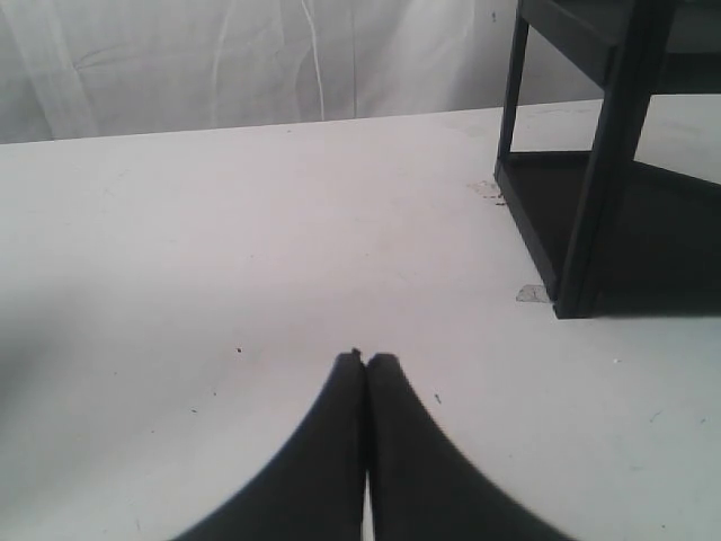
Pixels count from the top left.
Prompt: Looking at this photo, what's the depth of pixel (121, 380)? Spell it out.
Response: Fifteen inches

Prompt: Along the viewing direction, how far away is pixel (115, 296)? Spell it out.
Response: Eighteen inches

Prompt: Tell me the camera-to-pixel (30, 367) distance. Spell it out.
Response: Fifteen inches

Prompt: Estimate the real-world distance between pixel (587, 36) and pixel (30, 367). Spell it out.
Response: Seventeen inches

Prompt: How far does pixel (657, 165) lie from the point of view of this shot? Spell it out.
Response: Twenty-five inches

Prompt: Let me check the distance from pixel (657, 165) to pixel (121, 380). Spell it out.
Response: Twenty-four inches

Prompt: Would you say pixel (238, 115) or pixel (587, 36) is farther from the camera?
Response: Pixel (238, 115)

